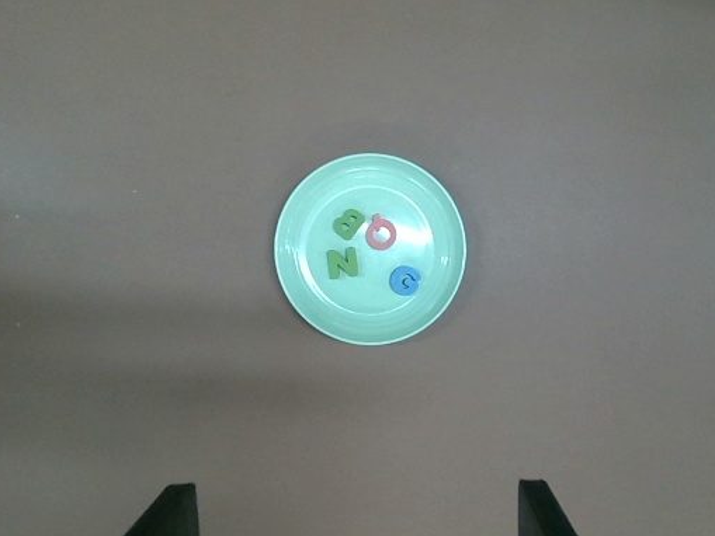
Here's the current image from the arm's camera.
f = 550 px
Q: Can you tell how far the spot at pixel (125, 110) is from the camera? No need to be exact.
A: Roughly 0.59 metres.
Q: Can you tell how far the spot at pixel (368, 282) is from the camera? No need to be exact.
A: Roughly 0.58 metres.
Q: Can you tell how far the spot at pixel (17, 190) is from the camera? No need to be exact.
A: Roughly 0.59 metres.
Q: Can you tell how far the spot at pixel (465, 82) is from the camera? No need to be exact.
A: Roughly 0.59 metres.
Q: Can you tell how far the spot at pixel (158, 357) is from the camera? No need to be exact.
A: Roughly 0.59 metres.
Q: Can you tell how far the spot at pixel (412, 173) is from the camera? No need to be exact.
A: Roughly 0.57 metres.
